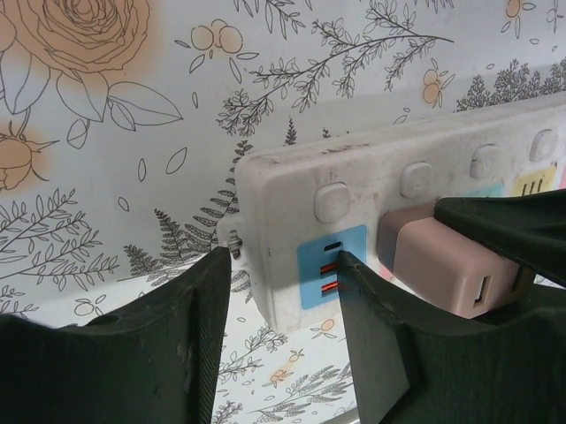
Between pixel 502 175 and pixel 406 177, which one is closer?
pixel 406 177

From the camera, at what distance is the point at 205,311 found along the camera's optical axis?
10.2cm

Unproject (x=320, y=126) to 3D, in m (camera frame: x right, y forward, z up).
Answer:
(0.018, 0.156, 0.039)

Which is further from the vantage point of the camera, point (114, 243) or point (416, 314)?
point (114, 243)

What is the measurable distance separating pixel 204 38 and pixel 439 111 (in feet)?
0.41

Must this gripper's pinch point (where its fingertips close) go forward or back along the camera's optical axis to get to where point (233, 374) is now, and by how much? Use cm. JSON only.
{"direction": "forward", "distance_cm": 4.2}

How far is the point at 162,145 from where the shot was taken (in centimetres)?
13.2

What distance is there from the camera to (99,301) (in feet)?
0.48

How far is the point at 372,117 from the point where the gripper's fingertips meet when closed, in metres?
0.08

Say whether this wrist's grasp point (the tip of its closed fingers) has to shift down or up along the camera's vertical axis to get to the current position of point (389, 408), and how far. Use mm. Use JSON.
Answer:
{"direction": "down", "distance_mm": 23}

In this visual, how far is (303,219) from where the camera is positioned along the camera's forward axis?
5.21 inches

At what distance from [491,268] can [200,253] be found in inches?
4.49

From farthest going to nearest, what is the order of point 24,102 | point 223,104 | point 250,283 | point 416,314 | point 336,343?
point 336,343 → point 250,283 → point 223,104 → point 24,102 → point 416,314

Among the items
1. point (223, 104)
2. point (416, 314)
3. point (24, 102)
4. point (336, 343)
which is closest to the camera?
point (416, 314)

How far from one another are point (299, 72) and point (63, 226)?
111 mm

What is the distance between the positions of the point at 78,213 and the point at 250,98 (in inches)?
3.14

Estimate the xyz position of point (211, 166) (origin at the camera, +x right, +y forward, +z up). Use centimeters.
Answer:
(-2.8, 14.3, 1.9)

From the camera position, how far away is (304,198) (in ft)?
0.42

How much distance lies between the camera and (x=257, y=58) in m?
0.14

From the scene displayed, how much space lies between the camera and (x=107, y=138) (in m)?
0.12

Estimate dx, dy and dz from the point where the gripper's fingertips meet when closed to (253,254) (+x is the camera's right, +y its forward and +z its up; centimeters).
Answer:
(-1.2, -0.6, 0.1)

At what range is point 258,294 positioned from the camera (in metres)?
0.15

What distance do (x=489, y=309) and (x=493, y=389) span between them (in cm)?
9.6

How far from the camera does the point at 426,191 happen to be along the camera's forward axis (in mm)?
153

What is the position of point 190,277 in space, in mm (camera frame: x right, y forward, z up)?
(-27, 107, -20)

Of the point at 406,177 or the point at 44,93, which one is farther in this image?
the point at 406,177

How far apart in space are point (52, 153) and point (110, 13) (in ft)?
0.17
